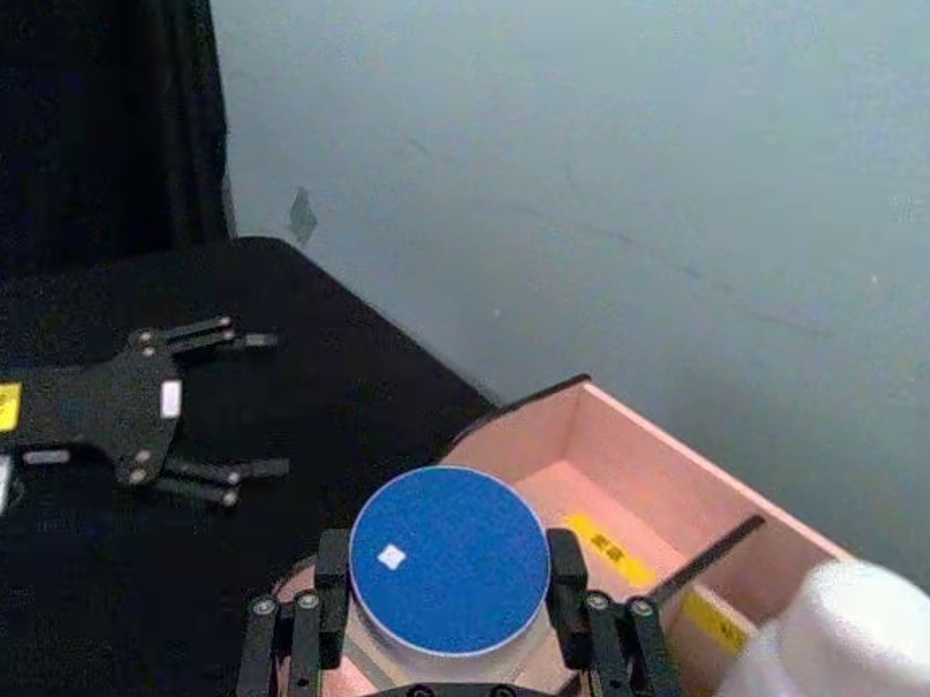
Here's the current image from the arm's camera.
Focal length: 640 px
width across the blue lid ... 47mm.
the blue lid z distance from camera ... 152mm.
